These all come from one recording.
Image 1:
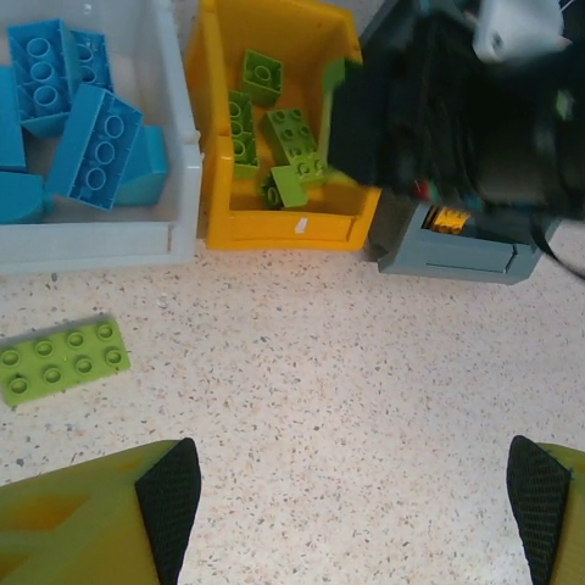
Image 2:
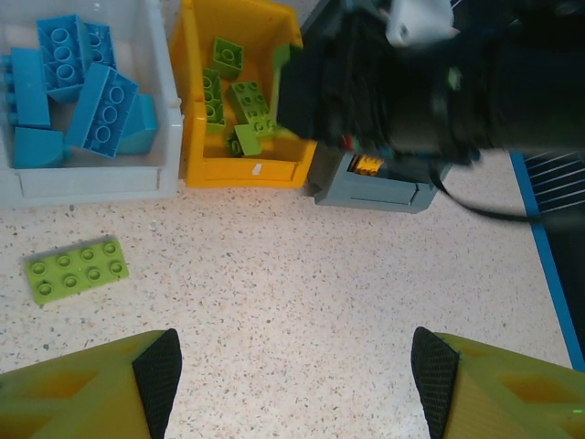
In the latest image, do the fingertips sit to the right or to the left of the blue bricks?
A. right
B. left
A. right
